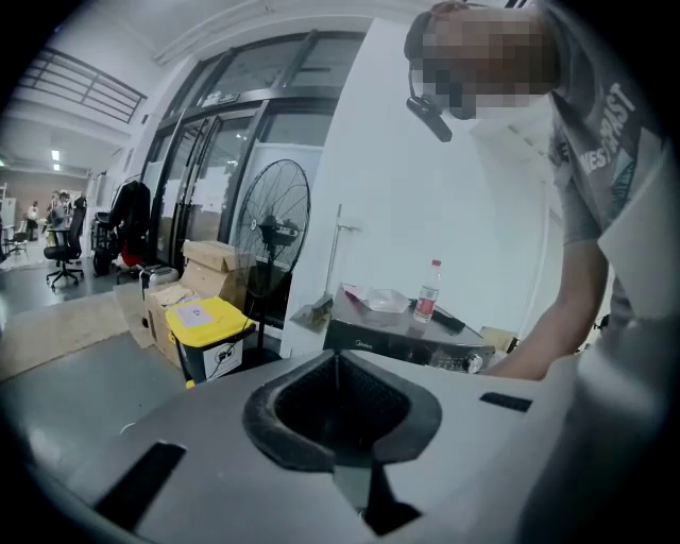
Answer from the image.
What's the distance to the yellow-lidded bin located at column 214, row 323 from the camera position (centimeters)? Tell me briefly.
The yellow-lidded bin located at column 214, row 323 sits about 66.4 centimetres away.

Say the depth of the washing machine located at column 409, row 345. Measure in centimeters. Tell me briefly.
Close to 40.0 centimetres.

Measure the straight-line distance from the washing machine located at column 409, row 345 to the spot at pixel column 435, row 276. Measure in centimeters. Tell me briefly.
Straight line: 26.0 centimetres.

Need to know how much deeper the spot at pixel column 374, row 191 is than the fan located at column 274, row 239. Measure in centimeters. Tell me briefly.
by 17.0 centimetres

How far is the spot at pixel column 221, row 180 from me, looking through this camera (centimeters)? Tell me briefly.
The camera is 141.7 centimetres from the spot at pixel column 221, row 180.

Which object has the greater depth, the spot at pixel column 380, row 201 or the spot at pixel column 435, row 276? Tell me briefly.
The spot at pixel column 380, row 201 is farther.

